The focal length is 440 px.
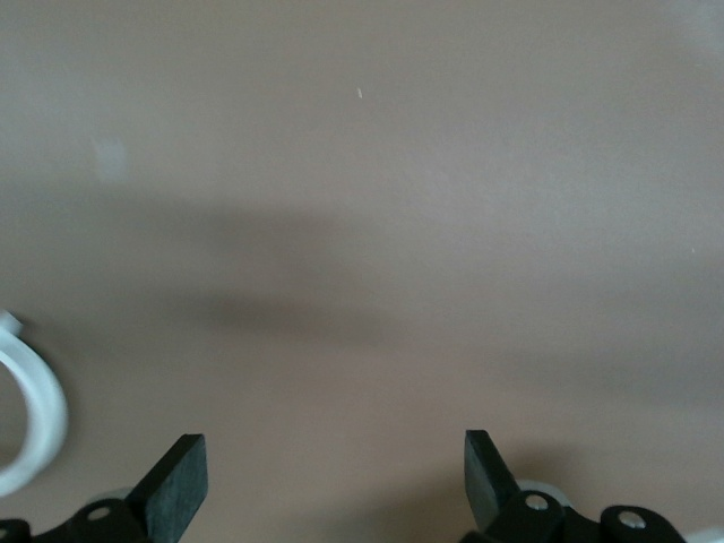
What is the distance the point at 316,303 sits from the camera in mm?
390

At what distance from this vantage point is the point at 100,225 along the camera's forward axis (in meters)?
0.376

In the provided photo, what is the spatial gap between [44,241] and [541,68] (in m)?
0.446

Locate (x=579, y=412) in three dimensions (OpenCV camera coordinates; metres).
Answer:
(0.202, 0.128, 0.411)

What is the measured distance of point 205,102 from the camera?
358 millimetres

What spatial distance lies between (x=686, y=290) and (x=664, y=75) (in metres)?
0.186

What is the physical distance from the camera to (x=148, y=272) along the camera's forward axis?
384 mm

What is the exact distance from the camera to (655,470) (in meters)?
0.422

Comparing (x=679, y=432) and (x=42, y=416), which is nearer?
(x=42, y=416)

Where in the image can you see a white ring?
(32, 413)

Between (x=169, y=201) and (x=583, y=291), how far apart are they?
0.371m

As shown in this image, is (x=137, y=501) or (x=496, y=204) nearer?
(x=137, y=501)

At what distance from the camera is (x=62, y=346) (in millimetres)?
395

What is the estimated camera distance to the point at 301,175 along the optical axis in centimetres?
37.0

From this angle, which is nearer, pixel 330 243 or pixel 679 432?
pixel 330 243

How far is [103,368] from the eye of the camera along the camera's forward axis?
1.311 ft

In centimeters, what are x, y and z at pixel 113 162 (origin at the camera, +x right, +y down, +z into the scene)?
(-21.2, -9.6, 36.6)

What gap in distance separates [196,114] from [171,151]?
3.7 centimetres
